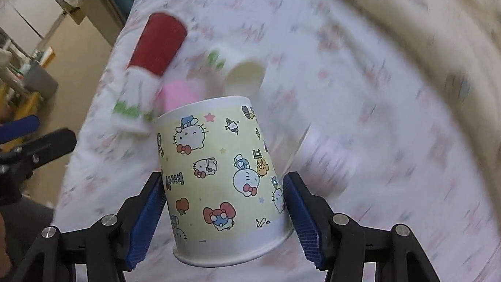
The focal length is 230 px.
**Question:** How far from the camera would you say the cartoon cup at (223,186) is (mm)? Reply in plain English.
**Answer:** Seen from the camera, the cartoon cup at (223,186) lies at a depth of 84 mm.

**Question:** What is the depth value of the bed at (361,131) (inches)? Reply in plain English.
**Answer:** The bed at (361,131) sits 10.9 in from the camera.

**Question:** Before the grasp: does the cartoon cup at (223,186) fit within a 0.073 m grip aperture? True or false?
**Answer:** True

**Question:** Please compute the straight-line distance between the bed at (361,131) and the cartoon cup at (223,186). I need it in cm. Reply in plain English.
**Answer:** The cartoon cup at (223,186) lies at a distance from the bed at (361,131) of about 27.3 cm.

